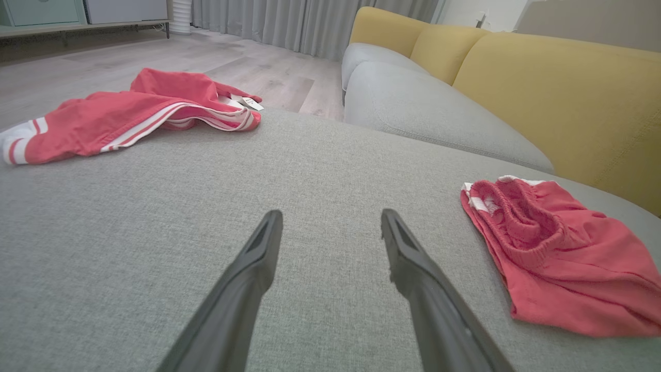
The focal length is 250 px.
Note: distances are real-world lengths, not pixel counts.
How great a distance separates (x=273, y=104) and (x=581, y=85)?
1374 millimetres

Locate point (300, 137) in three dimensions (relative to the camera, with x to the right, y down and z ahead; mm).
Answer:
(-40, -81, 344)

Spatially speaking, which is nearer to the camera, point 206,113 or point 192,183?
point 192,183

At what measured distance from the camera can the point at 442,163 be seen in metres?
0.371

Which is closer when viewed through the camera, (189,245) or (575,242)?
(189,245)

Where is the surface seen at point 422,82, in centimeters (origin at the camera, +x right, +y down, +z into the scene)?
(39.8, -49.5, 108.3)

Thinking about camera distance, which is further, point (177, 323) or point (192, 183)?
point (192, 183)

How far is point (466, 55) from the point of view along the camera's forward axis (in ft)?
4.805

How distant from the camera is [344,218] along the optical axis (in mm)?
231

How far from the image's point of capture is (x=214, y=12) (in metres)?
3.152

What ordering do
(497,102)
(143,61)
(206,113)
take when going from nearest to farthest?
(206,113)
(497,102)
(143,61)

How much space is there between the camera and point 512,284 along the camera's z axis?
0.193 metres

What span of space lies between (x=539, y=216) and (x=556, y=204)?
4.6 cm

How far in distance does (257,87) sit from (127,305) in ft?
6.009

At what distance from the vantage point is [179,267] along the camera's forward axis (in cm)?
16.7

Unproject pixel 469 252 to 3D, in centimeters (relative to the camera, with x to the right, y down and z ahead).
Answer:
(12.7, 5.1, 22.9)

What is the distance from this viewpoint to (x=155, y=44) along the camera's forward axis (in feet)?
6.822

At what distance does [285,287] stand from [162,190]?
5.43 inches

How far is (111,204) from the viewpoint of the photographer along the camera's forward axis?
0.193 m

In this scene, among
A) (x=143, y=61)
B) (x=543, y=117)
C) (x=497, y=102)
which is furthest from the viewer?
(x=143, y=61)

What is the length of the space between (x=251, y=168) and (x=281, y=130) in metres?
0.113

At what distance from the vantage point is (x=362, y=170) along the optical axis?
0.995 feet

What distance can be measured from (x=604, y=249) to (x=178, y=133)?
1.430ft
